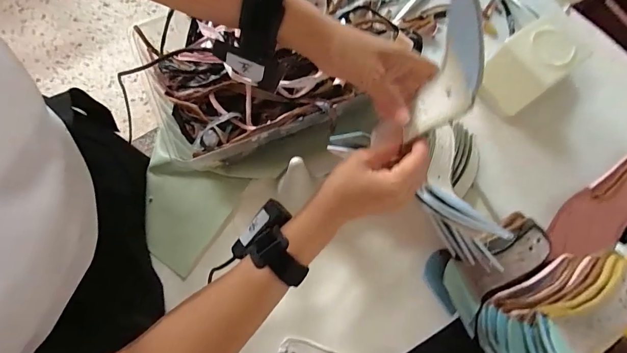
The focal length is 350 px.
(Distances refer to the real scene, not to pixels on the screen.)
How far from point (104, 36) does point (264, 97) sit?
128.6cm

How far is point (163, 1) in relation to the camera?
31.7 centimetres

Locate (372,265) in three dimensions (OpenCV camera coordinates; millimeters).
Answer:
(96, 143, 561)

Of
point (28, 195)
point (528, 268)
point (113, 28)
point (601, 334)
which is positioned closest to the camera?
point (28, 195)

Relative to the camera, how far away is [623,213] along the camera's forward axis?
1.872ft

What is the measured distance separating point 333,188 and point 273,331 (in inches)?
11.91

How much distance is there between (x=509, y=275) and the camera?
512mm

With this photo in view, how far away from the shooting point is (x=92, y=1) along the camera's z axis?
1.481 m

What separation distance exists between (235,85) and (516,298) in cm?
50.6

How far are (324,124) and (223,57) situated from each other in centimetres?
26.3

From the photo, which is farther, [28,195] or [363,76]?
[363,76]

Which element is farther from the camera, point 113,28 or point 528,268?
point 113,28

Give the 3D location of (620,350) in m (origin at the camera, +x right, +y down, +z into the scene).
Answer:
(0.421, 0.238, 0.477)

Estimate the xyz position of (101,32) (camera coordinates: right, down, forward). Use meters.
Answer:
(-0.872, -0.593, 1.432)

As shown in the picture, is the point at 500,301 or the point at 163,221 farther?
the point at 163,221

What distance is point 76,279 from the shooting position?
0.955 feet

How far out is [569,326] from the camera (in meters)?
0.440

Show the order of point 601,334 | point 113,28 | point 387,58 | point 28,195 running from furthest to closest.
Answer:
point 113,28, point 601,334, point 387,58, point 28,195

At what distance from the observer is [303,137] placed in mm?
590

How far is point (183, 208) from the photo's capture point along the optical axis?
0.569m

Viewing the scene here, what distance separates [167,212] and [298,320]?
270 millimetres

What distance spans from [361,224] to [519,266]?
24.0cm

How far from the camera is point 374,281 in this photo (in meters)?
0.553
